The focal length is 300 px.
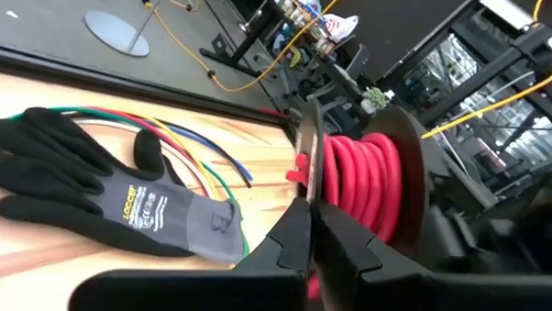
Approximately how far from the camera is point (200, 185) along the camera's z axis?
0.369 meters

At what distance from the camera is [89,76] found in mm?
334

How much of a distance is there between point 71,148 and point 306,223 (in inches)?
10.10

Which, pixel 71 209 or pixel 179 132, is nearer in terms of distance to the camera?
pixel 71 209

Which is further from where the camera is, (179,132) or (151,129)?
(179,132)

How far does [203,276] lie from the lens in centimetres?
3.5

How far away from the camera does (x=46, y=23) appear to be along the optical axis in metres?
1.608

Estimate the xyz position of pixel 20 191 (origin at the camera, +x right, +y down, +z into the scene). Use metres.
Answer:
(-0.191, 0.027, 0.219)

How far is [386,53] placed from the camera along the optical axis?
10.547 ft

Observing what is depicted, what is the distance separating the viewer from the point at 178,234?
287 millimetres

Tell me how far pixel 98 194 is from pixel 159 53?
2299mm

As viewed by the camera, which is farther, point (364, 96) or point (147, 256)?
point (364, 96)

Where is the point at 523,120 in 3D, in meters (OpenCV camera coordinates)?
(2.444, -0.344, 2.909)

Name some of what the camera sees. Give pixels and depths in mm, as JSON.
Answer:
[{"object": "black spool", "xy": [403, 190], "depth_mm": 117}, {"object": "black glove", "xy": [81, 190], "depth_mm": 243}]

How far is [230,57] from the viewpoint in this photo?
3235 mm

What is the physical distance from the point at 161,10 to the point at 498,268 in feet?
10.799

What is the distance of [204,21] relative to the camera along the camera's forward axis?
352.8cm

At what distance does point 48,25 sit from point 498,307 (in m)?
2.140
